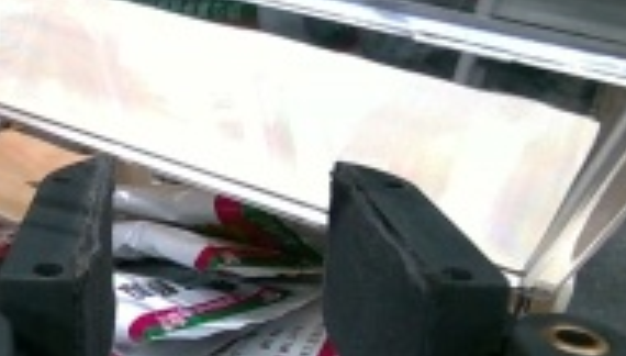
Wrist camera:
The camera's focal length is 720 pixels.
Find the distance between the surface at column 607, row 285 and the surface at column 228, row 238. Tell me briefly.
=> 142.2cm
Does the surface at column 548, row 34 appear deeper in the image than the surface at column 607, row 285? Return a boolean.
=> false
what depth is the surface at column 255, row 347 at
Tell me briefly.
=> Approximately 15.9cm.
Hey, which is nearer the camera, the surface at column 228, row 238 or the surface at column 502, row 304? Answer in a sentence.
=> That would be the surface at column 502, row 304.
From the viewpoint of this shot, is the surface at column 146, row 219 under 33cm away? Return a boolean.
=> true
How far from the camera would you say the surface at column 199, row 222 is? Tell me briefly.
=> Somewhere near 17.8cm.
